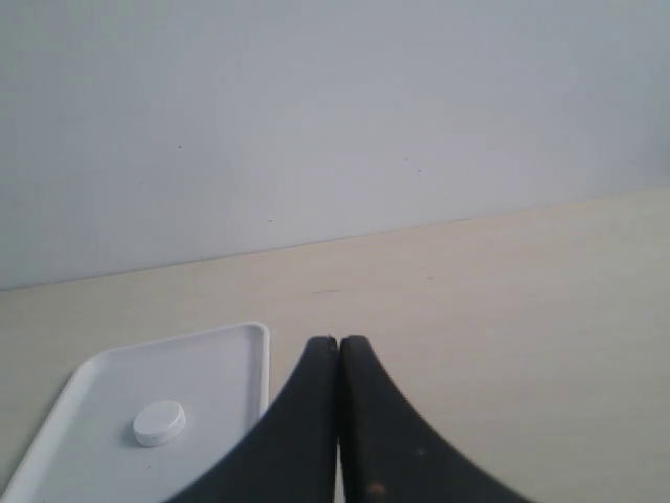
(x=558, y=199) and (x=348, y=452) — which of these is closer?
(x=348, y=452)

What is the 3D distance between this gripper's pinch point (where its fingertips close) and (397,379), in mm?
339

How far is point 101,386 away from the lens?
49.9cm

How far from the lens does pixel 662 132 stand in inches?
26.03

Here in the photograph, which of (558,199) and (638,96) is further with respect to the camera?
(558,199)

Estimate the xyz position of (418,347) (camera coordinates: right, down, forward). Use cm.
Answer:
(7.8, 10.7, 47.7)

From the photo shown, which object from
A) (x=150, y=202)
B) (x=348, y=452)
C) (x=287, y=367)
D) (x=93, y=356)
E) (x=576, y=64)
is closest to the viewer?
(x=348, y=452)

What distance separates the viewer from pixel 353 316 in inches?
21.22

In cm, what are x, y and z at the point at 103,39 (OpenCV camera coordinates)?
(-26.6, -22.1, 60.1)

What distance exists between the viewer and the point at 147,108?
641 mm

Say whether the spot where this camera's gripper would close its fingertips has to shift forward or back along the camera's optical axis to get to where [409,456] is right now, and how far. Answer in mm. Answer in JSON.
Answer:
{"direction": "back", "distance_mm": 49}

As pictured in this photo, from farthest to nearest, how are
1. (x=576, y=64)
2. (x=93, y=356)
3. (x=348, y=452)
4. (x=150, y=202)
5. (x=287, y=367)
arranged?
1. (x=150, y=202)
2. (x=576, y=64)
3. (x=93, y=356)
4. (x=287, y=367)
5. (x=348, y=452)

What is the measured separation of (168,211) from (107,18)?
0.245m

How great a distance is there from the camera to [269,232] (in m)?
0.722

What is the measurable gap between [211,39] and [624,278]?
51.9 cm

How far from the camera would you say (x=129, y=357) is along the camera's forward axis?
1.756 feet

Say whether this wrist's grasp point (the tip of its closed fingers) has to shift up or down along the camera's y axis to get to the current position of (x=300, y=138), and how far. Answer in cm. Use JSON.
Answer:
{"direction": "up", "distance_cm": 15.2}

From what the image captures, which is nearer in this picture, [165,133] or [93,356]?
[93,356]

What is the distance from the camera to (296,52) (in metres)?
0.611

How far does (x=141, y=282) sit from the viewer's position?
2.323 feet

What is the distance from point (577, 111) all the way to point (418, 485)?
2.224 feet

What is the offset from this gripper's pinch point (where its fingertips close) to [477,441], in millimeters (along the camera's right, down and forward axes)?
(102, 117, 251)

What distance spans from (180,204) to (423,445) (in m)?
0.668

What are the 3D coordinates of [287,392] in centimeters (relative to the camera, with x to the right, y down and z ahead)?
(-0.8, 2.8, 9.1)

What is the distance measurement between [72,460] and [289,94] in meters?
0.440

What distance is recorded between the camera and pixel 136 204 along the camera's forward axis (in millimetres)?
701

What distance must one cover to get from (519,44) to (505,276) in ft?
0.897
